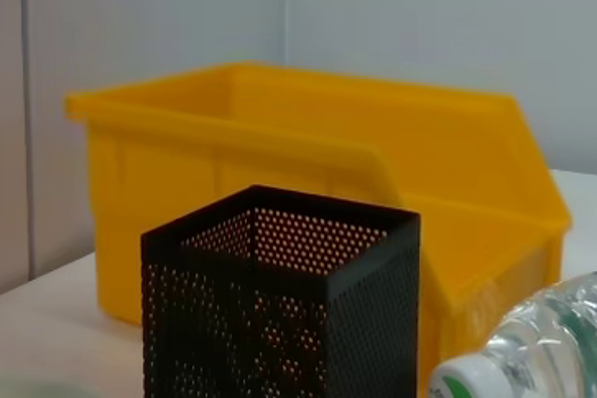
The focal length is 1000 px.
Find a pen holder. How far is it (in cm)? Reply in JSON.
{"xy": [280, 293], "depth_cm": 30.2}
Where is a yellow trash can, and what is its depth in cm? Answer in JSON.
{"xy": [181, 142], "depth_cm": 46.0}
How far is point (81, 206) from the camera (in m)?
0.632
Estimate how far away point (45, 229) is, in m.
0.600
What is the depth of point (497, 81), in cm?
85.2
